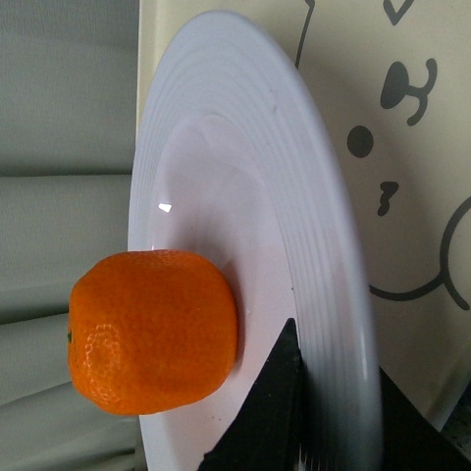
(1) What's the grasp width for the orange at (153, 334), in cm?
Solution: Best guess: 6.3 cm.
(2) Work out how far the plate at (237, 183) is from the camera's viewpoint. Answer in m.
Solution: I'd estimate 0.151 m.
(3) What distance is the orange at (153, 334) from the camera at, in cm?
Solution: 13.8 cm.
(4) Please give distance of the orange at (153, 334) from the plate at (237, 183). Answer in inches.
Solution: That's roughly 2.5 in.
